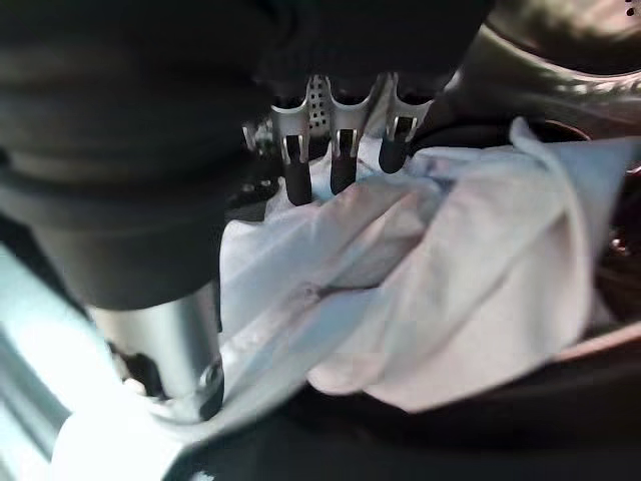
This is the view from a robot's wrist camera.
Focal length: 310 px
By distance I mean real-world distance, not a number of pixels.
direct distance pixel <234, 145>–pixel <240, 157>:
0.3 centimeters
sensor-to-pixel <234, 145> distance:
6.0 centimeters
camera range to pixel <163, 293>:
7.1 centimeters
